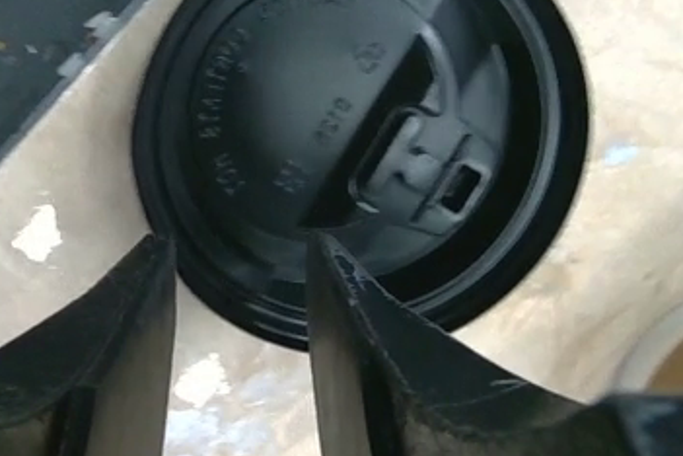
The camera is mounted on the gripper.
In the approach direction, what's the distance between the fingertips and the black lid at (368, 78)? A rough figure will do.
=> ~3 cm.
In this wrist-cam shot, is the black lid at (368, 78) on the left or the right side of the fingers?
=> Right.
